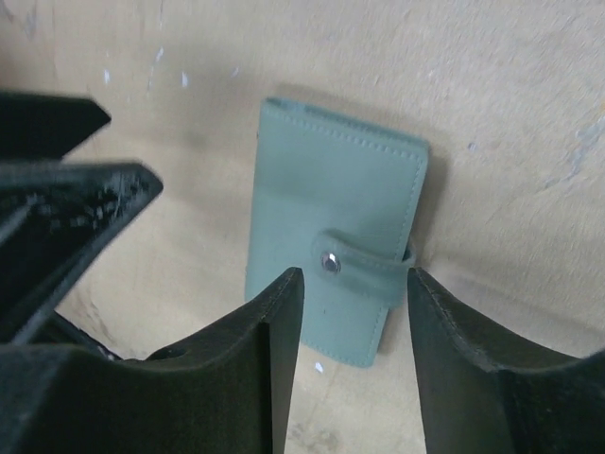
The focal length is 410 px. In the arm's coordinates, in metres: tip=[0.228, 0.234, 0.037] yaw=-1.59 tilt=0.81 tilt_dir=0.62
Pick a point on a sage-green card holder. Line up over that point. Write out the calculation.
Sage-green card holder: pixel (338, 167)
Spot straight below the gripper: (375, 263)
Error right in the image ≈ -0.017 m
Error up in the image ≈ 0.037 m
Image right, in the arm's axes = (cos(yaw), sin(yaw)) = (cos(-1.59), sin(-1.59)) = (-0.019, -1.000)
Image up, in the arm's axes = (-sin(yaw), cos(yaw)) = (1.000, -0.019)
Move = error right * image right + error up * image up = -0.017 * (-0.019, -1.000) + 0.037 * (1.000, -0.019) = (0.037, 0.016) m
Goal = tip + move = (0.228, 0.234) + (0.037, 0.016) = (0.265, 0.250) m
Length of the move = sqrt(0.037^2 + 0.016^2) = 0.040 m
Lined up already (within 0.02 m)? 0.040 >= 0.02, so no
